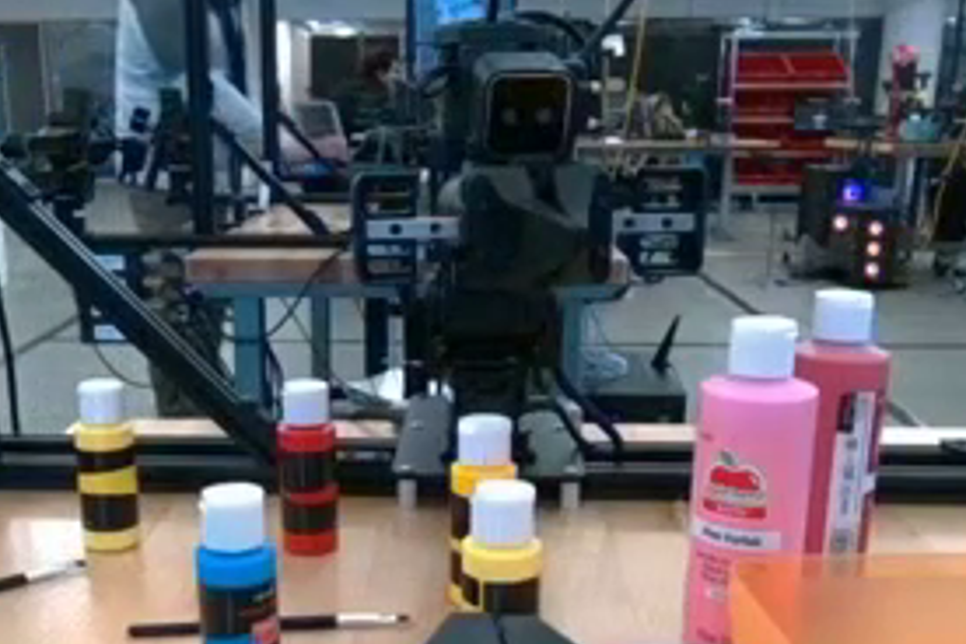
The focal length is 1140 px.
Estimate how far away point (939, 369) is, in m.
4.224
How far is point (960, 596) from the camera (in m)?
0.501
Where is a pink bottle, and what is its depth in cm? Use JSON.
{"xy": [757, 404], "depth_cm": 48.2}
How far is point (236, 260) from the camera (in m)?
2.077
